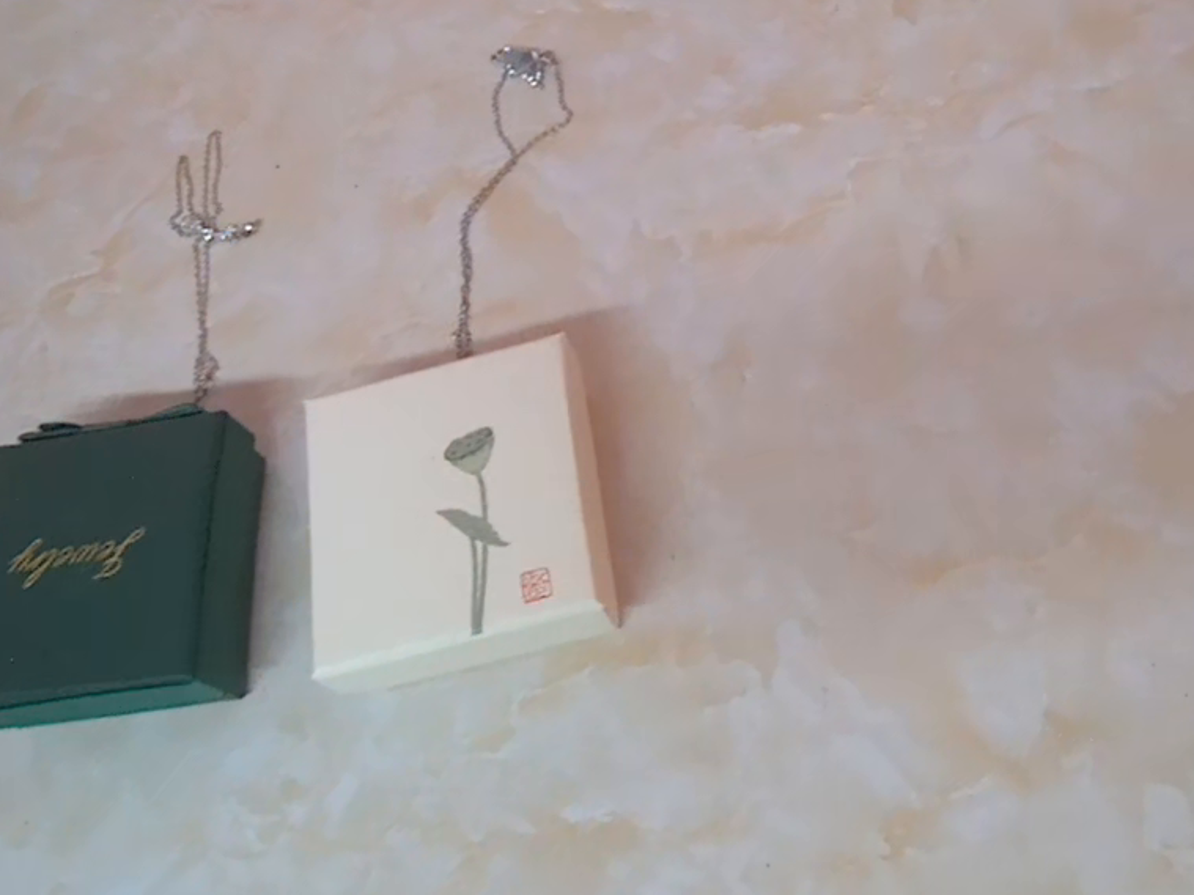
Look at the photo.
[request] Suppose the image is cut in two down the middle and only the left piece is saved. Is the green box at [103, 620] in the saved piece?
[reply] yes
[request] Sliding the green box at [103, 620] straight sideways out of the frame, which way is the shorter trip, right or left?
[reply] left
